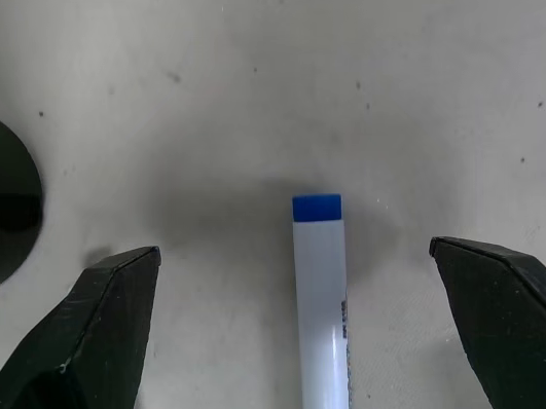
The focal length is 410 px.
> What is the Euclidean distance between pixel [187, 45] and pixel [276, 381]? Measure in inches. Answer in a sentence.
Between pixel [187, 45] and pixel [276, 381], the distance is 4.1 inches.
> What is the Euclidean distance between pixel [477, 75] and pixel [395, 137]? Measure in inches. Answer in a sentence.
Between pixel [477, 75] and pixel [395, 137], the distance is 1.1 inches.
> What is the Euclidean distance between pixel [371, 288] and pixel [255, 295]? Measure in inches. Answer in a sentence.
Between pixel [371, 288] and pixel [255, 295], the distance is 1.3 inches.
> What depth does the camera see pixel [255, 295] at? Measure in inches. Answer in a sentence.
The camera's distance to pixel [255, 295] comes out to 4.7 inches.
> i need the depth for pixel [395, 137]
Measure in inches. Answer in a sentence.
The distance from the camera to pixel [395, 137] is 4.6 inches.
